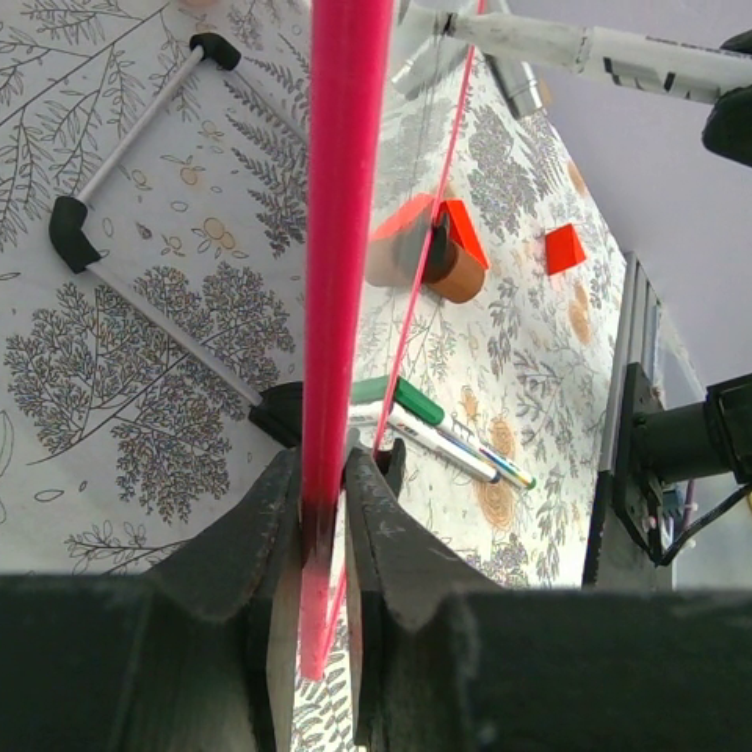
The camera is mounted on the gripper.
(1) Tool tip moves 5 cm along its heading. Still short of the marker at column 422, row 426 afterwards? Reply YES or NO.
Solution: YES
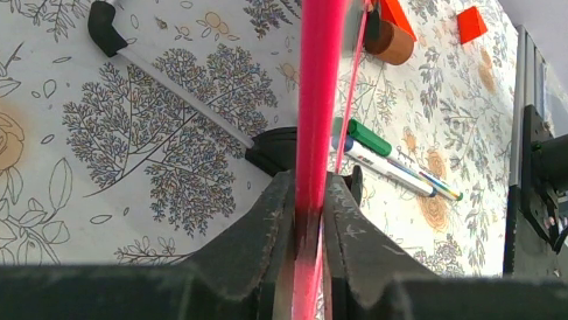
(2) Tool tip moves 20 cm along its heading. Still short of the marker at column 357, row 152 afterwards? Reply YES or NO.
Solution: NO
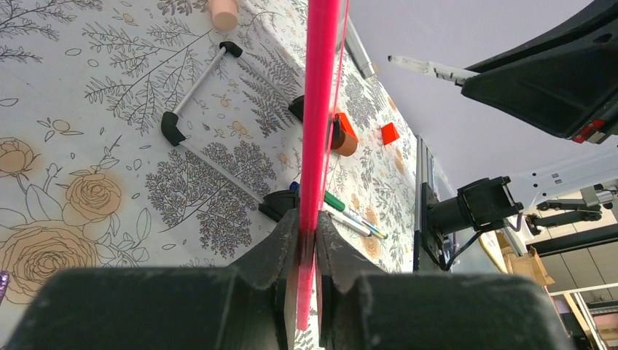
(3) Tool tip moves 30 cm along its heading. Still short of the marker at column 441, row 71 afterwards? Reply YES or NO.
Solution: NO
